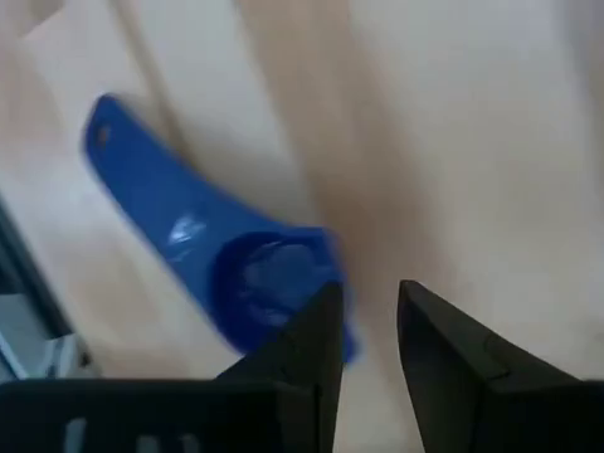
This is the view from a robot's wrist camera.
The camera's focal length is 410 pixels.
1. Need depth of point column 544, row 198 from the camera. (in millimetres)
Somewhere near 129 millimetres.
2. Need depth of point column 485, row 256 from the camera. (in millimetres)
Somewhere near 141 millimetres.
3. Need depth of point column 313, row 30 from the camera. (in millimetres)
Somewhere near 136 millimetres.
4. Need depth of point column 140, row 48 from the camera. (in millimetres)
Somewhere near 157 millimetres.
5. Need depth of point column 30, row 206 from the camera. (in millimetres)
Somewhere near 197 millimetres.
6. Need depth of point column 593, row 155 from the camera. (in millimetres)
Somewhere near 121 millimetres.
